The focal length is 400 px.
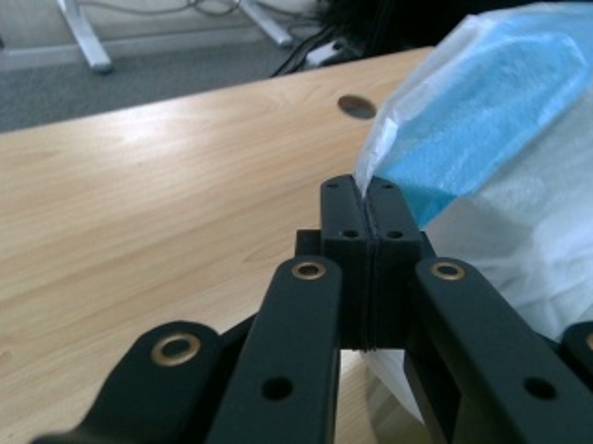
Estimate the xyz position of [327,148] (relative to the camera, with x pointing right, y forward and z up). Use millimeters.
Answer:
(33, 421, 77)

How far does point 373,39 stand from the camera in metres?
1.626

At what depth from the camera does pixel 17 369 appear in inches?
9.76

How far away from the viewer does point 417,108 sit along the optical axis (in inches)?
4.88

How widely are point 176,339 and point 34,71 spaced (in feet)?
5.533

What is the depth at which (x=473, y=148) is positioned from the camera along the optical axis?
0.119 metres

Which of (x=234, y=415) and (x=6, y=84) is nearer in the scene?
(x=234, y=415)

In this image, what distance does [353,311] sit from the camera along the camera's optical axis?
87mm

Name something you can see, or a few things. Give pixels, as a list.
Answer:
- bag (532,139)

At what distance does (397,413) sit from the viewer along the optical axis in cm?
25.6

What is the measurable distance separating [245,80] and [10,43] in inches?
31.95

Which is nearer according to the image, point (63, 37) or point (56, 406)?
point (56, 406)

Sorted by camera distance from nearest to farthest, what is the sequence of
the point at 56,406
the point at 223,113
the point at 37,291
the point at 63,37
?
the point at 56,406 → the point at 37,291 → the point at 223,113 → the point at 63,37

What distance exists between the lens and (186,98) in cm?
43.5

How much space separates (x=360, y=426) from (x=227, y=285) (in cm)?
13.3

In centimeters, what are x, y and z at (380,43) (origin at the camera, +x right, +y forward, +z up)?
(34.6, 161.5, 73.1)

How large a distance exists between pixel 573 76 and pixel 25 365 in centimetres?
30.8

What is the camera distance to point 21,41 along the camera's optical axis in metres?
1.508
